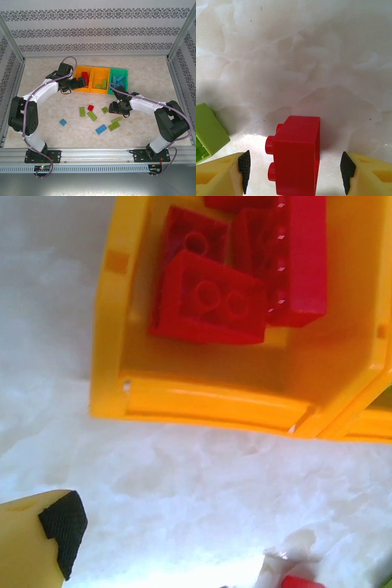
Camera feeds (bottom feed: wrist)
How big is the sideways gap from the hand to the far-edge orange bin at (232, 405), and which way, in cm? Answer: Maybe 0.7 cm to the left.
